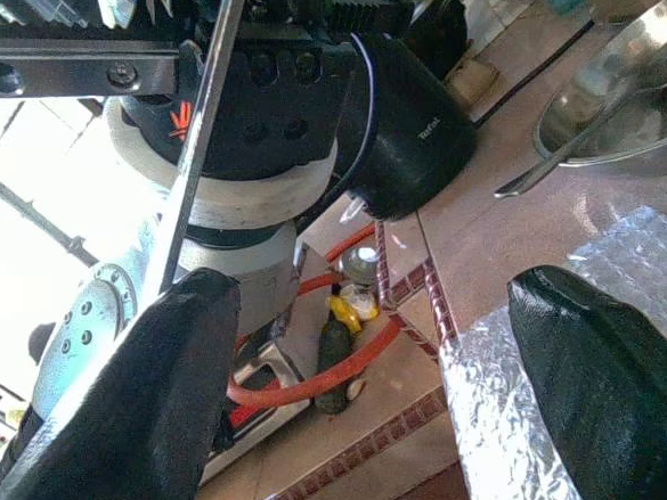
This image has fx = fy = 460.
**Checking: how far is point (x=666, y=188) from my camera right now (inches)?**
8.7

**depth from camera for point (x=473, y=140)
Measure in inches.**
18.5

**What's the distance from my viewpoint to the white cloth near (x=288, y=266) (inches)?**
Not in this picture.

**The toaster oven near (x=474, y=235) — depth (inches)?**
Not in this picture.

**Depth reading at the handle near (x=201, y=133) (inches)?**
3.9

